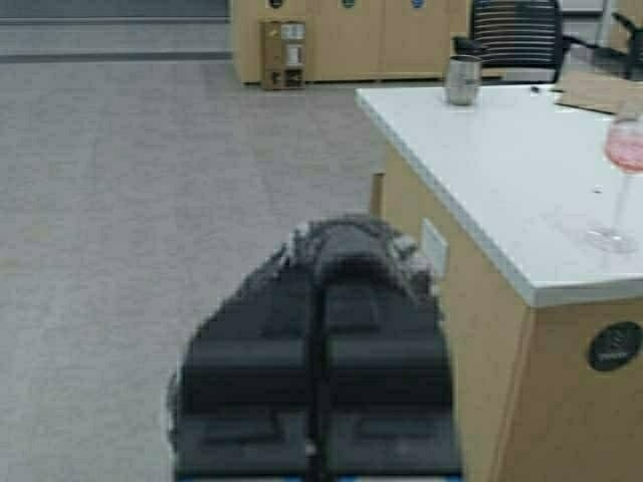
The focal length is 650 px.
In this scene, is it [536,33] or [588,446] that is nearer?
[588,446]

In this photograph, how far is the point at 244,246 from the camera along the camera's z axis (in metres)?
2.466

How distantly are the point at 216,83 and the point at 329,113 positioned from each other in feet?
2.998

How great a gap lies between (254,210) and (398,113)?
1.445 meters

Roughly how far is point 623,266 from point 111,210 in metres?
2.271

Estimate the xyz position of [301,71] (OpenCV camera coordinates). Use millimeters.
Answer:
(-263, -1013, 4132)

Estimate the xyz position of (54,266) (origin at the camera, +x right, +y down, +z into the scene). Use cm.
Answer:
(-103.3, 13.7, 230.0)

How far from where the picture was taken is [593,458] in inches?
41.24

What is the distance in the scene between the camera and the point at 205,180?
296.8cm

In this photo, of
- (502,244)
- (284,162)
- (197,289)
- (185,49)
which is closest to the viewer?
(502,244)

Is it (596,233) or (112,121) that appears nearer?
(596,233)

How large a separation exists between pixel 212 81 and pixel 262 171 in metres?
1.490

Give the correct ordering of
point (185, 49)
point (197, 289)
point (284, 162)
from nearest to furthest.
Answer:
1. point (197, 289)
2. point (284, 162)
3. point (185, 49)

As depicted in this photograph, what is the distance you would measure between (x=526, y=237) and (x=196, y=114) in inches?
122.02

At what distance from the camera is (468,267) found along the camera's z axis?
102.9cm

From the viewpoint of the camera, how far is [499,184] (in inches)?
42.39

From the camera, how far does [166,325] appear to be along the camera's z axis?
2.027 metres

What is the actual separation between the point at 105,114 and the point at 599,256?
3346mm

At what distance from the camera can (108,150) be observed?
3.239m

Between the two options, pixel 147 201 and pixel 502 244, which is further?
pixel 147 201

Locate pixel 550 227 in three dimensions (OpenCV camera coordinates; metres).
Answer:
(0.307, -0.002, 0.947)

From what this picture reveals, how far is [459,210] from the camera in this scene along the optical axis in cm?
101.3

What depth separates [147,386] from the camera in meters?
1.789
